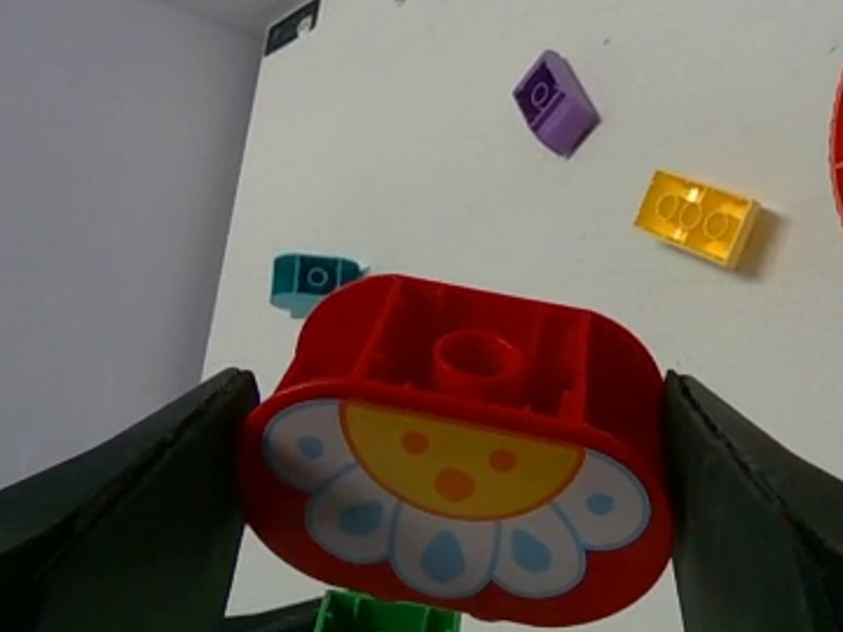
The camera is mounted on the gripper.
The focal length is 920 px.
> how wide would u say the red lego is
Report lengths in m. Roughly is fine. Answer in a sentence.
I'd say 0.06 meters.
